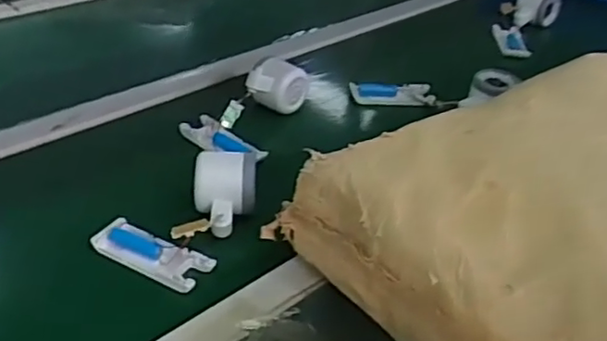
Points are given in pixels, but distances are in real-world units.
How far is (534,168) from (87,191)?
1.376 ft

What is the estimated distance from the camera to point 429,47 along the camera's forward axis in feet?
4.127

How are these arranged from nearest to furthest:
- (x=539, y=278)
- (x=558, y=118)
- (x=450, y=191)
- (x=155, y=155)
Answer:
(x=539, y=278) → (x=450, y=191) → (x=558, y=118) → (x=155, y=155)

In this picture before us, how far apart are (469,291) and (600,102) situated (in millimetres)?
299

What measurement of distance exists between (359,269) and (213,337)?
12.1 cm

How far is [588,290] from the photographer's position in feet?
1.219

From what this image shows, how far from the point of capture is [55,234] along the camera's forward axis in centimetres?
59.4

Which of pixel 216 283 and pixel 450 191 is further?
pixel 216 283

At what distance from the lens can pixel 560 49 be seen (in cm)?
100.6

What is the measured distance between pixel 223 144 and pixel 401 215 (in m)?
0.286

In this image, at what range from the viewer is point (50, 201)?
0.629 m

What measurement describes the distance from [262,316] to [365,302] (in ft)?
0.268

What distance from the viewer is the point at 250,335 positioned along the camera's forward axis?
48.8 centimetres

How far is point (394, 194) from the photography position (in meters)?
0.469

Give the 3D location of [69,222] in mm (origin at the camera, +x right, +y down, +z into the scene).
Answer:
(-218, 49, 606)

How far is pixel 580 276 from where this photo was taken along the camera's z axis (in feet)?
1.236

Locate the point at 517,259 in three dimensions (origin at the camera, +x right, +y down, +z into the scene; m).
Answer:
(0.137, 0.057, 0.415)

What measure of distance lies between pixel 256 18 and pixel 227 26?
7.1 cm

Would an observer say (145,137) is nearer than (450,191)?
No

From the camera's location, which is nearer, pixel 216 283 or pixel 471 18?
pixel 216 283

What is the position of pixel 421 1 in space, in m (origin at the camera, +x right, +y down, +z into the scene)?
(0.200, -0.286, 1.099)

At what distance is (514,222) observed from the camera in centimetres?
43.5

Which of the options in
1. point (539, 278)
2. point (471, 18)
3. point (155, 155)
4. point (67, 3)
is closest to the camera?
point (539, 278)
